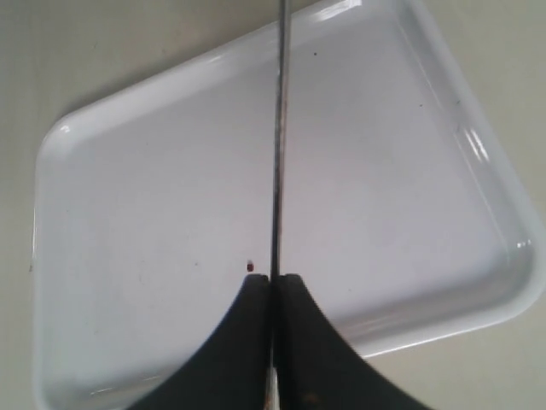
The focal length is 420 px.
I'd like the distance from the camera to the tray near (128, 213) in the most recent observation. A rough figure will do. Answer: It's 0.26 meters away.
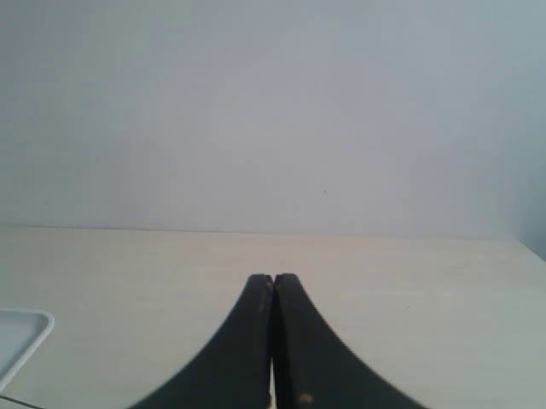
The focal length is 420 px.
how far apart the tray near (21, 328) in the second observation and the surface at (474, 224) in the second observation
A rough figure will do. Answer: roughly 0.64 meters
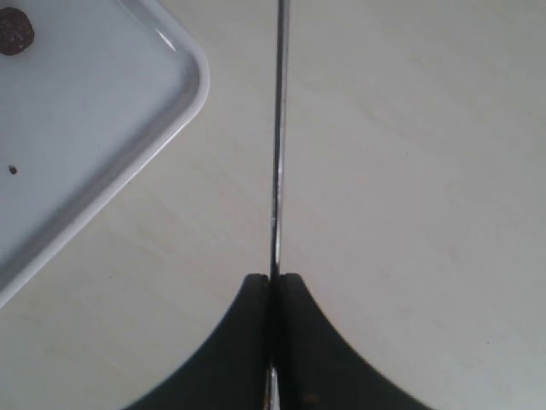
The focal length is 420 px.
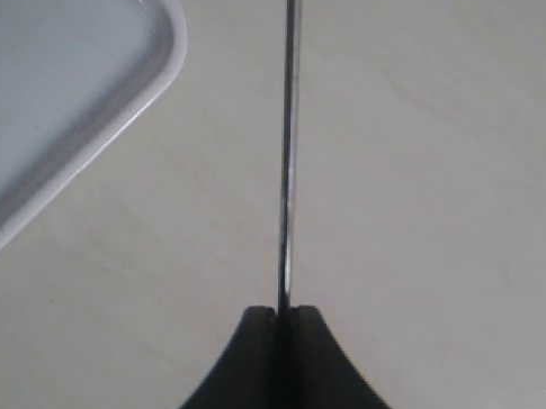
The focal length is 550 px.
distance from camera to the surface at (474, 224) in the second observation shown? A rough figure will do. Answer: Looks like 0.68 meters.
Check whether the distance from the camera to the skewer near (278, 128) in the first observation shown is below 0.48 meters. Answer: Yes.
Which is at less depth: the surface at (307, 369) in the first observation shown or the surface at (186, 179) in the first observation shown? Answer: The surface at (307, 369) in the first observation shown is nearer the lens.
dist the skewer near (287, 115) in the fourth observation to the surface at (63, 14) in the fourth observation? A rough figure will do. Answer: Estimated: 0.11 meters.
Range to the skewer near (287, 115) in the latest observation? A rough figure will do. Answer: 0.25 meters.
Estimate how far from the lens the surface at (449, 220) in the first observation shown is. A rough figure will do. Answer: 0.19 meters, roughly.
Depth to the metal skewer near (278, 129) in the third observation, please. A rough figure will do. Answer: Depth: 0.26 meters.
